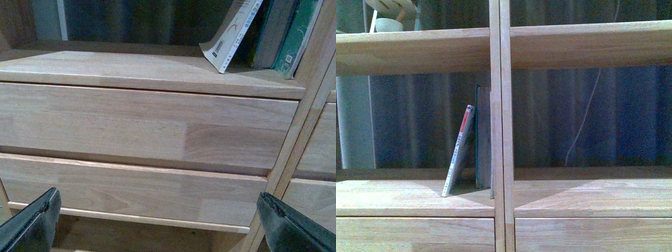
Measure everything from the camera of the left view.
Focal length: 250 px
(1) Please report the up or down distance, in the wrist camera image, between the gripper's pointing line and the paperback at (x=236, y=32). Roughly is fine. Don't use digits.
Solution: Up: one inch.
(2) For alignment with the paperback at (x=236, y=32), would you move the gripper left or right?
Solution: Right.
(3) Guess how far the teal book at (x=298, y=31) is from the lens. Roughly is fine. Don't use digits.
Solution: Fifteen inches.
(4) distance left right from fingers to the teal book at (x=298, y=31)? Roughly is fine. Don't use digits.
Solution: Right: nine inches.
(5) How far must I push the gripper forward so the fingertips line up with the paperback at (x=236, y=32)? Roughly is fine. Don't use digits.
Solution: Fourteen inches.
